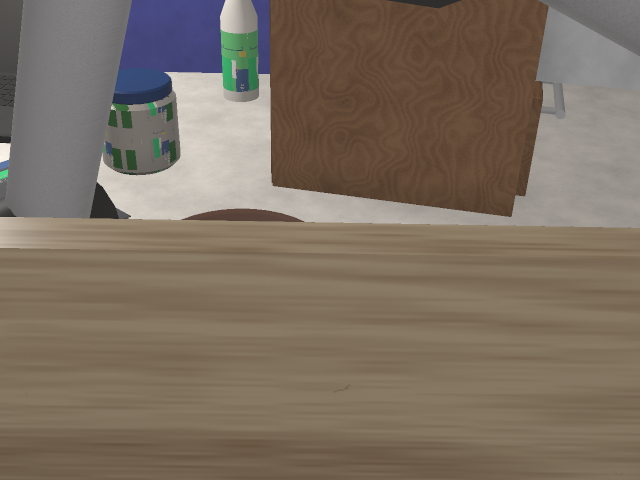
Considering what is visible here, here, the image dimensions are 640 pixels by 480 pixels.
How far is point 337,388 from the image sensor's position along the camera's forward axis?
0.271 metres

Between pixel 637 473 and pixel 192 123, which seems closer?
pixel 637 473

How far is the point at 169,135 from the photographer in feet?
2.783

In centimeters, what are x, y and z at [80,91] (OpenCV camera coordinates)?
(-9.8, -6.1, 30.8)

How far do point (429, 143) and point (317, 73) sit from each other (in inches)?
5.29

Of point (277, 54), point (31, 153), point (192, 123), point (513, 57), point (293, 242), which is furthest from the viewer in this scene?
point (192, 123)

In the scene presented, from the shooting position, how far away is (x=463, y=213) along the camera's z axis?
796 mm

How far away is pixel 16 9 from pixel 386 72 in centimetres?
64.2

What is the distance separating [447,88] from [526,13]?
0.100 meters

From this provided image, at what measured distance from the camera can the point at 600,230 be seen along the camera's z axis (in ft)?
0.847

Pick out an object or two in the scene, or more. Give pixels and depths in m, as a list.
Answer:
- jar (142, 123): 0.820 m

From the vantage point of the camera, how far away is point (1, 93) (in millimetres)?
1032

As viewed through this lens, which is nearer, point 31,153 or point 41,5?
point 41,5

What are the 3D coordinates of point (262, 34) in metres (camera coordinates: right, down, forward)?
(-0.099, -0.353, 1.295)

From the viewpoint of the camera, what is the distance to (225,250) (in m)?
0.242

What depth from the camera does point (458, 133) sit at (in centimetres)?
75.9

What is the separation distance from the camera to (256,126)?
98.6 cm

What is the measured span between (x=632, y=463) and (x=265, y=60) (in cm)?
112.3
